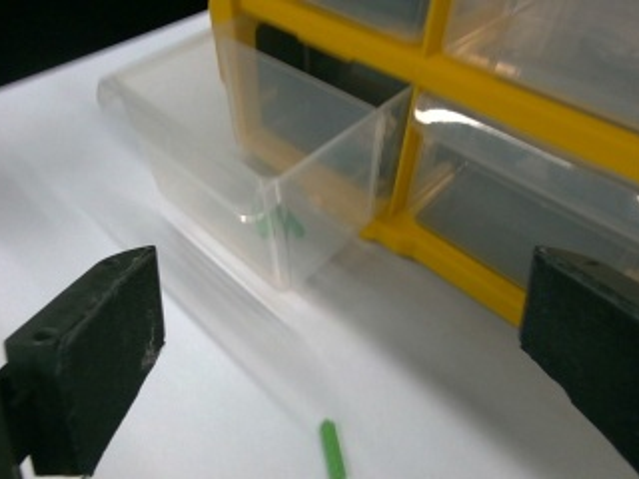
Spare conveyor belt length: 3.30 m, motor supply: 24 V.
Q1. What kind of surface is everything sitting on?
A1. It's all on a plain white surface, like a tabletop.

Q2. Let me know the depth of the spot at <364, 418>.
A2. Approx. 20.3 centimeters.

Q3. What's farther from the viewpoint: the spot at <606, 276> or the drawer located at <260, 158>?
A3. The drawer located at <260, 158>.

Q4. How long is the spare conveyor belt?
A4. The spare conveyor belt is 3.30 m long.

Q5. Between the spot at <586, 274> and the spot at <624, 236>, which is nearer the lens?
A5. The spot at <586, 274>.

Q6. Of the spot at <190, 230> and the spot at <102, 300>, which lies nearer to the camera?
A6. The spot at <102, 300>.

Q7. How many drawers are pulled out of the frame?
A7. One

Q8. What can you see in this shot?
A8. A yellow-framed unit with clear plastic drawers, a small green stick-like piece, and two dark gripper fingers.

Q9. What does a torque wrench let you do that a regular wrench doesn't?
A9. It lets you tighten a fastener to a specific torque.

